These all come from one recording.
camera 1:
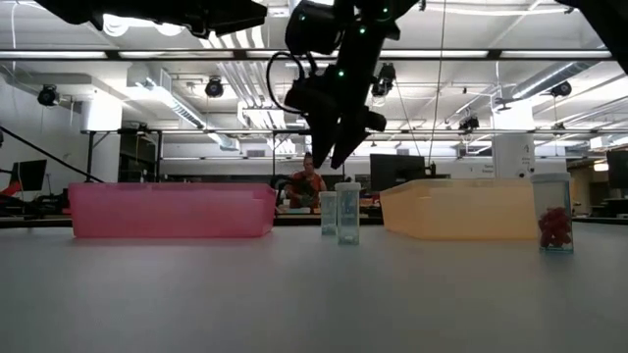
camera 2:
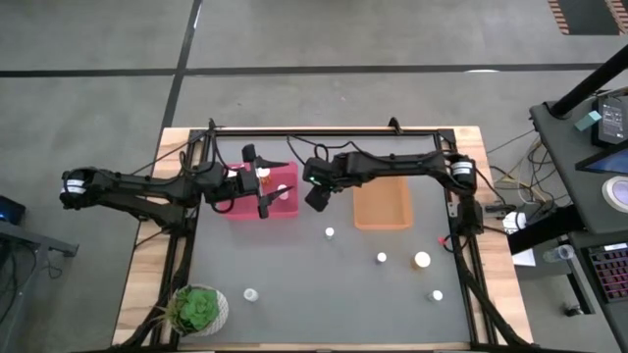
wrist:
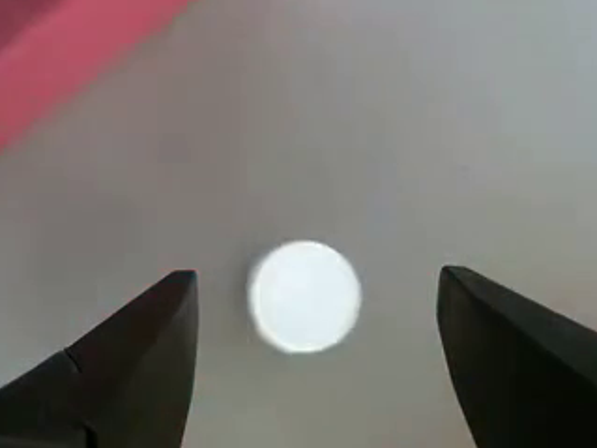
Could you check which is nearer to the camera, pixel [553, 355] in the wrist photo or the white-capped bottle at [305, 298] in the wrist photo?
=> Pixel [553, 355] in the wrist photo
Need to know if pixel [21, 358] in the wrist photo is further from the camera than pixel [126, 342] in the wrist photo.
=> Yes
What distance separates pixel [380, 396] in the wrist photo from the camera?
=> 8 inches
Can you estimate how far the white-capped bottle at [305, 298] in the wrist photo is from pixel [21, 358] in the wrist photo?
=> 4 inches
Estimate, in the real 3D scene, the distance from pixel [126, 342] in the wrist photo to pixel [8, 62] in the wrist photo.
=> 4 inches
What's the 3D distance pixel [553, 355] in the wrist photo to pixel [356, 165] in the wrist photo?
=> 6 inches
